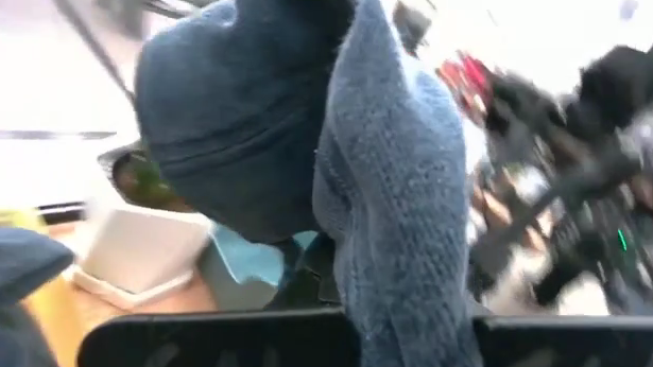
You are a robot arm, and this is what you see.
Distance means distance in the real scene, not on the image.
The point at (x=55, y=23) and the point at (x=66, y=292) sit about 302.3cm from each other.
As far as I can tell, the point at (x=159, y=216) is 30.9cm from the camera.
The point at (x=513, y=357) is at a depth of 3.7cm.
